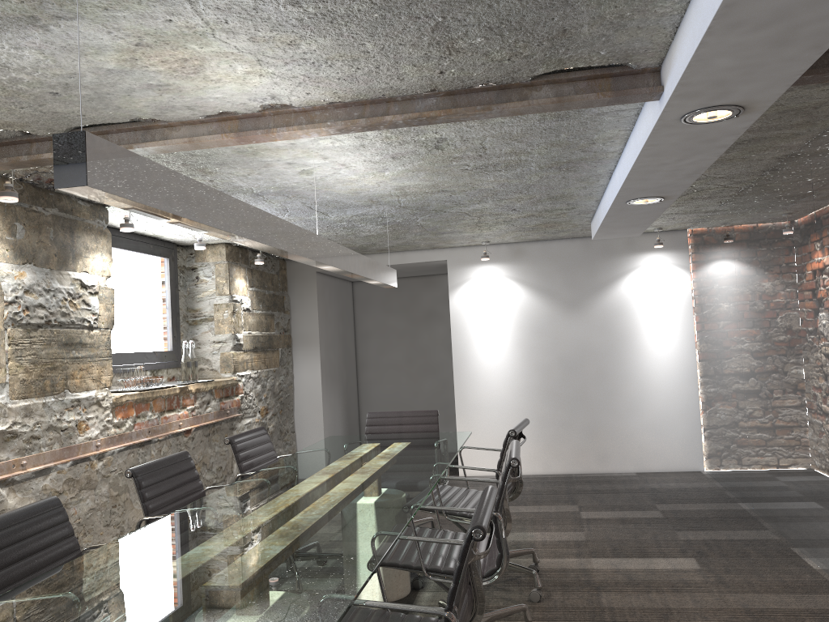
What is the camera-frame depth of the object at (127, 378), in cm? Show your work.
Edges: (113, 379), (146, 380)
True size across the view: about 21.0 cm
Size in pixels = sqrt((146 - 113)^2 + (380 - 379)^2) = 33 px
Focal length: about 720 px
Depth = focal length * true size / size in pixels = 720 * 21.0 / 33 = 458.2 cm
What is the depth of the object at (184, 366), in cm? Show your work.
Edges: (186, 340), (187, 381)
True size across the view: about 29.4 cm
Size in pixels = sqrt((187 - 186)^2 + (381 - 340)^2) = 41 px
Depth = focal length * true size / size in pixels = 720 * 29.4 / 41 = 516.3 cm
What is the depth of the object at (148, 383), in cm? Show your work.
Edges: (137, 383), (163, 380)
True size across the view: about 16.7 cm
Size in pixels = sqrt((163 - 137)^2 + (383 - 380)^2) = 26 px
Depth = focal length * true size / size in pixels = 720 * 16.7 / 26 = 462.5 cm
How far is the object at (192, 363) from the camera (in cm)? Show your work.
Edges: (192, 340), (191, 381)
True size across the view: about 29.9 cm
Size in pixels = sqrt((192 - 191)^2 + (381 - 340)^2) = 41 px
Depth = focal length * true size / size in pixels = 720 * 29.9 / 41 = 525.1 cm
